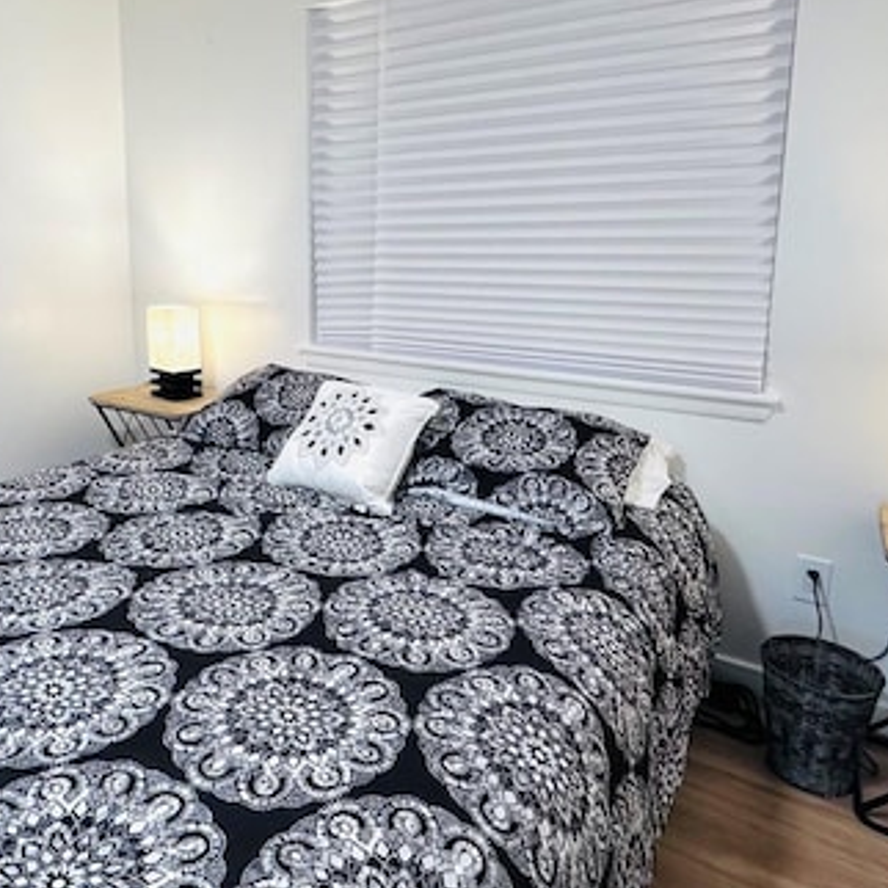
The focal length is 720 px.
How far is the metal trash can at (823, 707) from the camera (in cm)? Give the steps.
Endpoints: (822, 638), (822, 797)
Real size ~ 38.7 cm
Apparent size = 797 - 638 = 159 px
Depth = focal length * real size / apparent size = 720 * 38.7 / 159 = 175.2 cm
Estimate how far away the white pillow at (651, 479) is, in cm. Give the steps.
Endpoints: (665, 443), (633, 508)
Real size ~ 19.8 cm
Apparent size = sqrt((665 - 633)**2 + (508 - 443)**2) = 72 px
Depth = focal length * real size / apparent size = 720 * 19.8 / 72 = 198.0 cm
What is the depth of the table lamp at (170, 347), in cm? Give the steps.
Endpoints: (171, 304), (177, 402)
Real size ~ 40.2 cm
Apparent size = sqrt((177 - 171)**2 + (402 - 304)**2) = 98 px
Depth = focal length * real size / apparent size = 720 * 40.2 / 98 = 295.3 cm
